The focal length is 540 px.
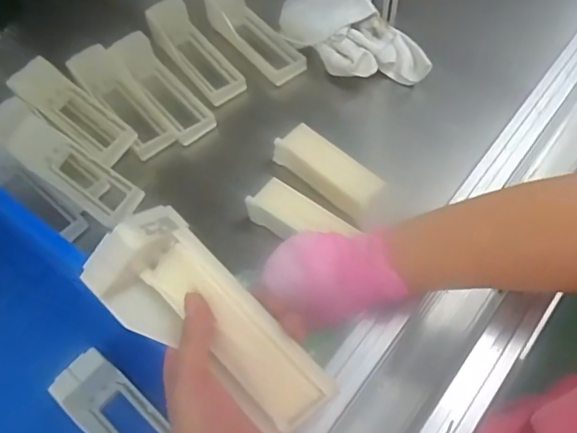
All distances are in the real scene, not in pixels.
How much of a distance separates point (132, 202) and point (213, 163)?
0.414 feet

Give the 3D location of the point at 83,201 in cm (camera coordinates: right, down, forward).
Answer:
(-22.3, -1.7, 58.9)

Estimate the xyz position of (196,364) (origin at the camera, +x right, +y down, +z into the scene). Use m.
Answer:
(-0.053, 0.085, 0.313)

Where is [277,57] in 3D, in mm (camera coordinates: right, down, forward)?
(-16, -218, 743)

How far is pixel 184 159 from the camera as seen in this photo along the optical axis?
66.0 centimetres

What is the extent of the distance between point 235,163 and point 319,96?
0.491 feet

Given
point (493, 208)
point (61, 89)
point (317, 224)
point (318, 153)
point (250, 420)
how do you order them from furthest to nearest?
point (61, 89) → point (318, 153) → point (317, 224) → point (493, 208) → point (250, 420)

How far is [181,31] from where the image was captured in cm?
74.0

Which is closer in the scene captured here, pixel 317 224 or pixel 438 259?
pixel 438 259

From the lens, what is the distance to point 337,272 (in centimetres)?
38.7

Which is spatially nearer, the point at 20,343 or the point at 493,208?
the point at 493,208

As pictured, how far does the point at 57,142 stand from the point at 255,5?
50.7 centimetres

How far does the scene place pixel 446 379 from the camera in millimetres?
525

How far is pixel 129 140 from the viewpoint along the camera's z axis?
2.075 feet

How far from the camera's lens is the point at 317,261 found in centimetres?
39.8

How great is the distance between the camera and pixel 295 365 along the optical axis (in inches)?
12.52

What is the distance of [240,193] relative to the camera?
2.099 ft

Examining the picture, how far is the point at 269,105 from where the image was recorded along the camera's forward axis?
2.318ft

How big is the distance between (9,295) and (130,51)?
0.332 meters

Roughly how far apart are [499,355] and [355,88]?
0.419 metres

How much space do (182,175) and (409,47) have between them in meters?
0.329

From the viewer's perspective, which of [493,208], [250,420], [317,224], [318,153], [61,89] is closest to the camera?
[250,420]

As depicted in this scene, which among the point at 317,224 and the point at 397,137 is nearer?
the point at 317,224
